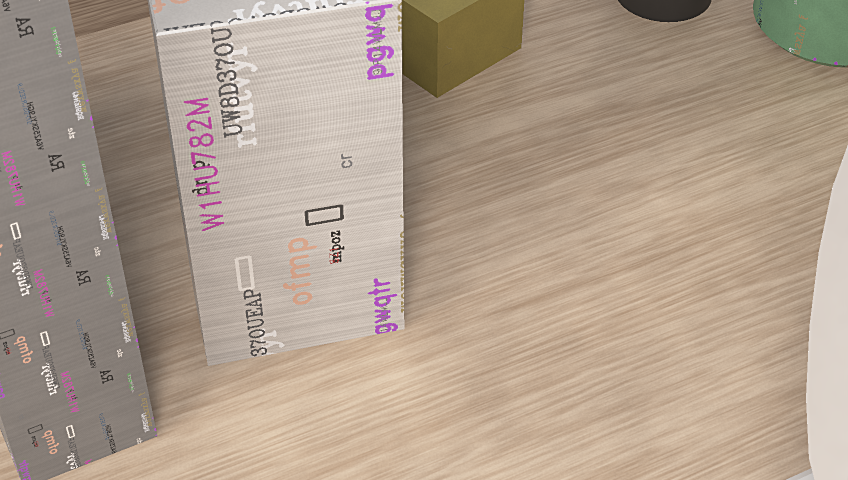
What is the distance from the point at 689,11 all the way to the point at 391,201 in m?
0.29

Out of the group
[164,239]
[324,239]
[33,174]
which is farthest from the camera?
[164,239]

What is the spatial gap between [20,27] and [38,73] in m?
0.02

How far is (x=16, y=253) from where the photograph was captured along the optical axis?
0.51 meters

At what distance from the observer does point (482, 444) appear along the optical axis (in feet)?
1.99

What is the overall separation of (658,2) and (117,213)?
1.029 feet

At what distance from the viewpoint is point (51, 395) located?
0.56m

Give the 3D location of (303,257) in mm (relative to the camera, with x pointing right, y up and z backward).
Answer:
(-49, -7, -603)

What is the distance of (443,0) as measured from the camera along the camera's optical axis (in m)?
0.74

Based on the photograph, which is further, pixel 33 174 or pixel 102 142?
pixel 102 142

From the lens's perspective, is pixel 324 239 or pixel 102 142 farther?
pixel 102 142

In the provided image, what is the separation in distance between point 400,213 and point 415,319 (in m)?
0.07

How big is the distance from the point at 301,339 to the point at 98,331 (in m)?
0.11

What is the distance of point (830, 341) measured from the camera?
16.86 inches

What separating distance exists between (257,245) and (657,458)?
185 mm

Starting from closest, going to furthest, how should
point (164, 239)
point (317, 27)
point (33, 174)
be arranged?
point (33, 174)
point (317, 27)
point (164, 239)

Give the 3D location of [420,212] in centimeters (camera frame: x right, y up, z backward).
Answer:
(-0.2, 1.3, -70.4)

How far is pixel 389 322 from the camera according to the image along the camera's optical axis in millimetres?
645

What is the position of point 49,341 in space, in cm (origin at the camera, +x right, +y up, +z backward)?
(-13.8, -3.7, -54.3)

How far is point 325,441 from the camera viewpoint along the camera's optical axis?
608 mm

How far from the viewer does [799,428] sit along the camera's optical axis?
2.013ft

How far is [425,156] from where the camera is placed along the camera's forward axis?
28.81 inches
